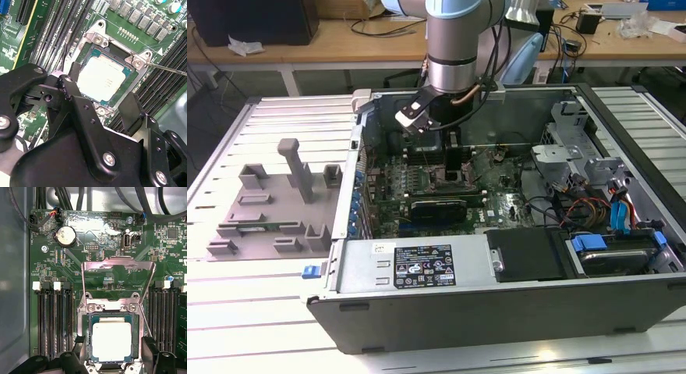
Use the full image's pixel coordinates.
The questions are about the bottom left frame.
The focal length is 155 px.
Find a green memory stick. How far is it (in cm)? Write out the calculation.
Location: (185, 323)
Edges: (184, 356), (185, 293)
Apparent size = √((185 - 184)² + (356 - 293)²) = 63 px
Real size ≈ 6.8 cm
Depth = focal length · real size / apparent size = 155 · 6.8 / 63 = 16.7 cm
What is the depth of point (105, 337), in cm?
17.0
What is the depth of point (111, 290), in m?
0.178
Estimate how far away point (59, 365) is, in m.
0.096
